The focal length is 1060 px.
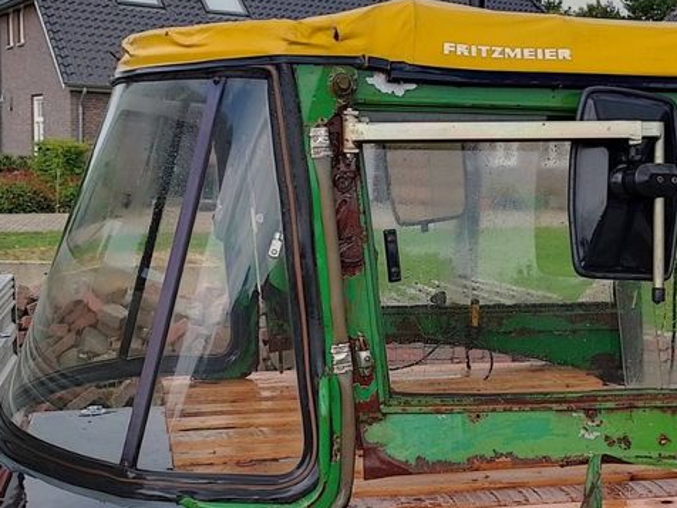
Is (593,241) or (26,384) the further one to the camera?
(26,384)

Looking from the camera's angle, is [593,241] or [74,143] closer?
[593,241]

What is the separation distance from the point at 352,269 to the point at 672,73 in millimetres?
916

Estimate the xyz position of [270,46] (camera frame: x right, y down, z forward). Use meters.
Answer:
(-0.15, -0.48, 2.47)

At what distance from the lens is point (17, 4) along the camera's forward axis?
24.2 metres

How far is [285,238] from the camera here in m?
2.46

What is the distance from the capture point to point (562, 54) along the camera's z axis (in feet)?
8.28

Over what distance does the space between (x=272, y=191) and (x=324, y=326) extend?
0.34 meters

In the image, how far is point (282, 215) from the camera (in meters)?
2.47

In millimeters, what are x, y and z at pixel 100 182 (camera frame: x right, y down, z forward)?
(-643, -192, 2912)

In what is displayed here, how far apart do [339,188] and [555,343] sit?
3.67 feet

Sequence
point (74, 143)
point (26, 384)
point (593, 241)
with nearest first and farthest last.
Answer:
point (593, 241), point (26, 384), point (74, 143)

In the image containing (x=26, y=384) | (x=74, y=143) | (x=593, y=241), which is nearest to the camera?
(x=593, y=241)

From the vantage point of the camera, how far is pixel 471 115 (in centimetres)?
254

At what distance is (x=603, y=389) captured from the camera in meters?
2.65

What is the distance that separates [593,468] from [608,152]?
2.58 ft

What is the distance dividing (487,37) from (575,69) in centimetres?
23

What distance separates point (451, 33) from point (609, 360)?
4.17 ft

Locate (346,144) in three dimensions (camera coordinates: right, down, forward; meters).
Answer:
(0.02, -0.25, 2.46)

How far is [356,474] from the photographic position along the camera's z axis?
2623mm

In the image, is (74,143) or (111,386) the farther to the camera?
(74,143)

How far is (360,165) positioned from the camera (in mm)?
2493

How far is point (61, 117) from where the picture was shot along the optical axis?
22.9 metres
